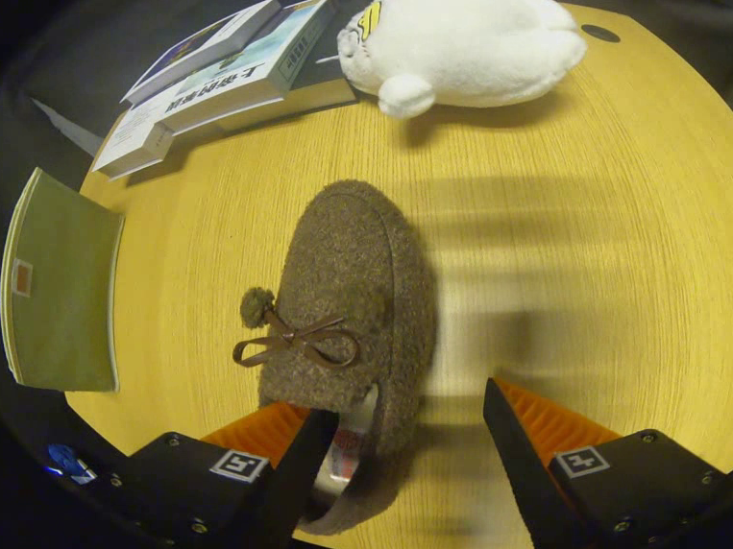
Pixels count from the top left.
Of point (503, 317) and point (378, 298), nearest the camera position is point (378, 298).
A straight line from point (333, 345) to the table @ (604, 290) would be 17 cm long.
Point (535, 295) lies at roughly 18 cm from the camera.
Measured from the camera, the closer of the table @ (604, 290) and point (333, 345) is point (333, 345).
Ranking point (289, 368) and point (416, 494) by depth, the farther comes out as point (416, 494).
